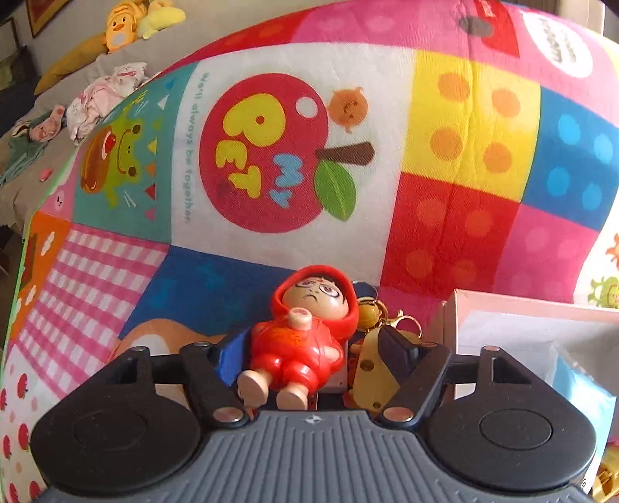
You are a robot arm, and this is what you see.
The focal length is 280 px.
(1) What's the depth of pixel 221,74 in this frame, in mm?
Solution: approximately 205 millimetres
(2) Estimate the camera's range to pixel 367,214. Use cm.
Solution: approximately 21.5 centimetres
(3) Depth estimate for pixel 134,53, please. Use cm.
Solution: approximately 73.1 centimetres
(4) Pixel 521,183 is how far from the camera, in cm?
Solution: approximately 16.8 centimetres
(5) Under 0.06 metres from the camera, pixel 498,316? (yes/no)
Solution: no
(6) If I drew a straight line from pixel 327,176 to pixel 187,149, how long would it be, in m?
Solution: approximately 0.130 metres
